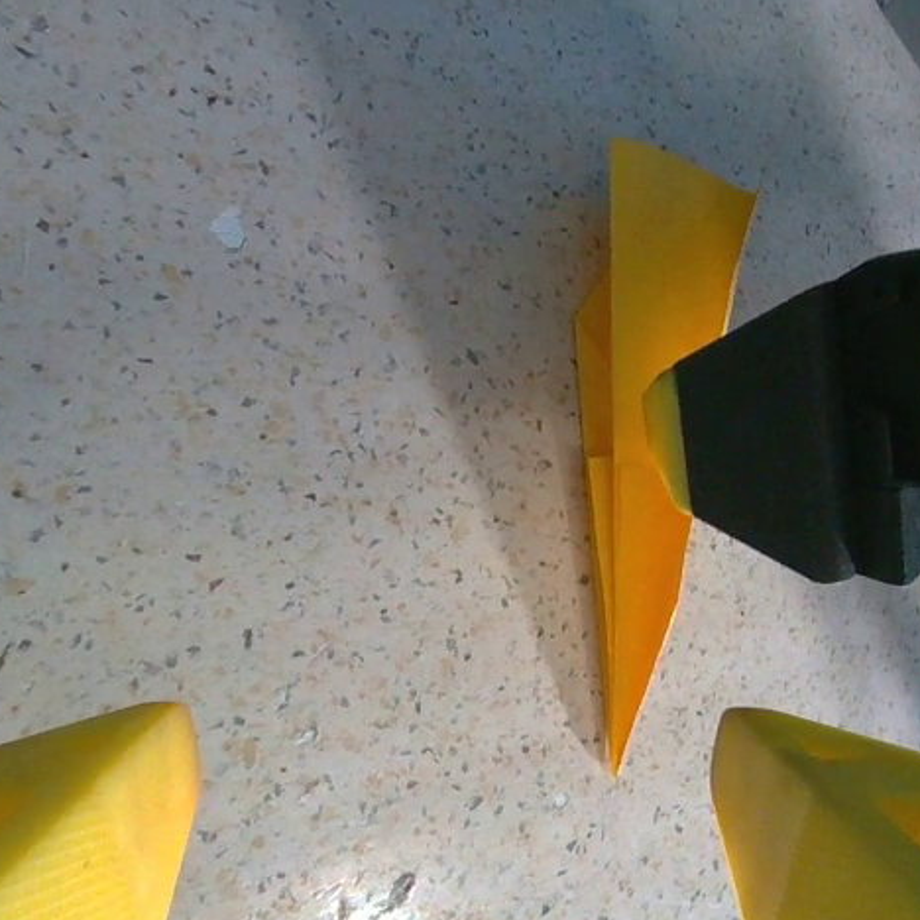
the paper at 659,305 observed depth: 0.24 m.
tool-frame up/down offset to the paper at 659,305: Up 0.01 m.
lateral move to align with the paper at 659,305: Right 0.06 m.
